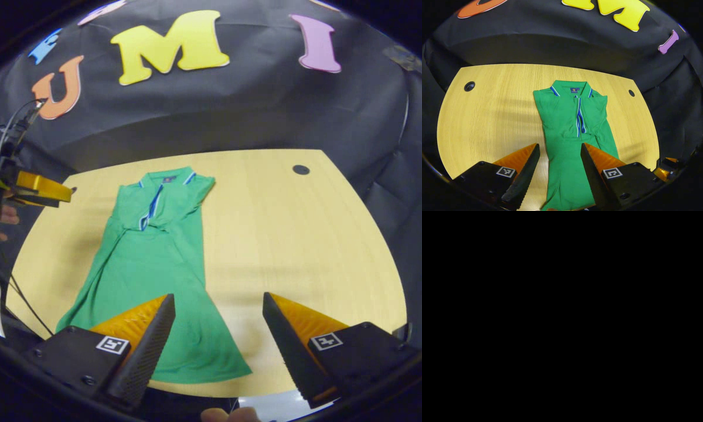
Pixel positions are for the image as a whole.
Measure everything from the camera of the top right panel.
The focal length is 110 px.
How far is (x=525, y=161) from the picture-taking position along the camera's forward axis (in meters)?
0.09

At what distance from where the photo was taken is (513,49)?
0.29m

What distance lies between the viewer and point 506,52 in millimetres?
302

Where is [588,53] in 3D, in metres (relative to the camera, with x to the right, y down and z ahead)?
(0.095, -0.220, 0.327)

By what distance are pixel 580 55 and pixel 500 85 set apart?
323 mm

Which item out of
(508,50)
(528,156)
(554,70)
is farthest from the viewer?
(554,70)

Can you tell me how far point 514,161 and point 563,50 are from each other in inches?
14.74

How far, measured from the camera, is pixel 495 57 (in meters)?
0.31

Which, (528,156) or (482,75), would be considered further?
(482,75)

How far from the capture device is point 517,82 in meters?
0.34

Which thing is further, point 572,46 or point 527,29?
point 572,46

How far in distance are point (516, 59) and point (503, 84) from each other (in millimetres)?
124

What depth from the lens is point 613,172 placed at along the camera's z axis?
6.3 cm

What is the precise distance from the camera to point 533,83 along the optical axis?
355mm

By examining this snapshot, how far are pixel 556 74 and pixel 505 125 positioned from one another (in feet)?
0.93

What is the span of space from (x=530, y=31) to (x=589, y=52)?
221 millimetres

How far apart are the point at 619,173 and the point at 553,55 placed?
1.337ft

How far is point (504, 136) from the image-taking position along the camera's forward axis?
0.26m

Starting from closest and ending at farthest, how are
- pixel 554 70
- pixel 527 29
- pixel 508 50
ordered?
pixel 527 29 → pixel 508 50 → pixel 554 70

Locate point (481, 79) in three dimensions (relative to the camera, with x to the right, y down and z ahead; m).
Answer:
(-0.329, -0.119, 0.310)

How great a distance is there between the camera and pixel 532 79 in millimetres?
360

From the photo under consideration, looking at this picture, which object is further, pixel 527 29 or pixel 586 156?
pixel 527 29

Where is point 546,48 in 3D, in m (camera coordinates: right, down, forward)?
(-0.057, -0.224, 0.310)
